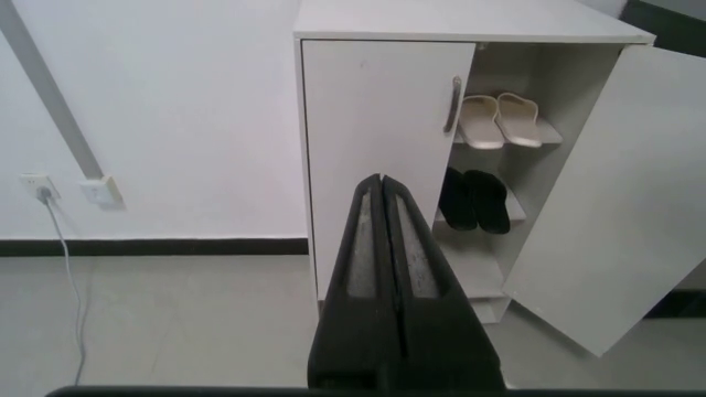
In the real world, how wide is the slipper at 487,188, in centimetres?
~8.0 centimetres.
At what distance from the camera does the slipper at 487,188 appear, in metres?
~0.826 metres.
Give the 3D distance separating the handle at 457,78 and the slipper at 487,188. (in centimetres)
~39.1 centimetres.
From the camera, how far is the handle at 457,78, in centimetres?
~49.9 centimetres.
